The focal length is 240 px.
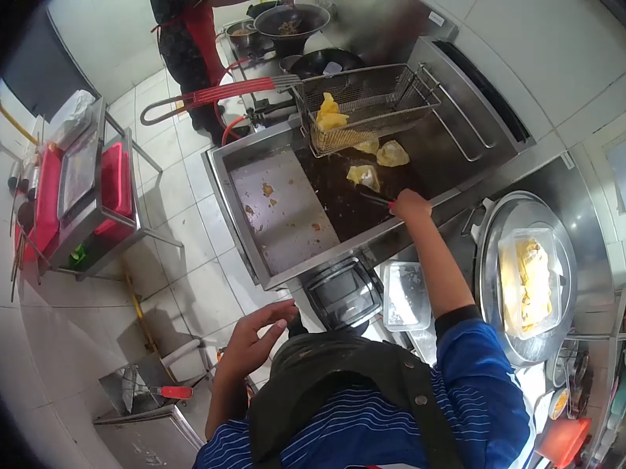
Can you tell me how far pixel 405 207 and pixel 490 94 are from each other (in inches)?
15.20

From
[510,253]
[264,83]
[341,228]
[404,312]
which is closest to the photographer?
[264,83]

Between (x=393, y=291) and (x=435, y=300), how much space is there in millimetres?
468

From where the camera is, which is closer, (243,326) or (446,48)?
(243,326)

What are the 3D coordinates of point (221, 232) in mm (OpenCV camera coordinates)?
(-599, -13, 1496)

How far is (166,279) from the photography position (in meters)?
1.431

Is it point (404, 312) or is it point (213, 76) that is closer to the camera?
point (404, 312)

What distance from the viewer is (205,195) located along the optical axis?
1.551 metres

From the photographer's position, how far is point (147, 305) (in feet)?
4.465

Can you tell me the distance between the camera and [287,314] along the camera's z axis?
0.330 m

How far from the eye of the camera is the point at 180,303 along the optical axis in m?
1.402

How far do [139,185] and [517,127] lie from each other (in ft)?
7.421

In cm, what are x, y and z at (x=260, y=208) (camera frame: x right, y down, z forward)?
(-14.5, -7.0, 64.6)

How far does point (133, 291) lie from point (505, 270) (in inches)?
77.23

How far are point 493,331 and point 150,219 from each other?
204.2 centimetres

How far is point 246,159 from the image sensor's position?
2.309 feet

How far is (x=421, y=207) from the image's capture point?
1.473 feet

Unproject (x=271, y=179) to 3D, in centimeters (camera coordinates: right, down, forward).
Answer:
(-12.1, -15.7, 67.6)

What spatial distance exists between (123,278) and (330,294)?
1.473 meters

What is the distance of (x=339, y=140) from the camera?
53.1cm

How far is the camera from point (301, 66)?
78.7 cm

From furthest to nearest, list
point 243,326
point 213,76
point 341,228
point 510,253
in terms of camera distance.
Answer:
point 213,76 → point 341,228 → point 510,253 → point 243,326

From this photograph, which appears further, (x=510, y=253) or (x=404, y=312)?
(x=404, y=312)
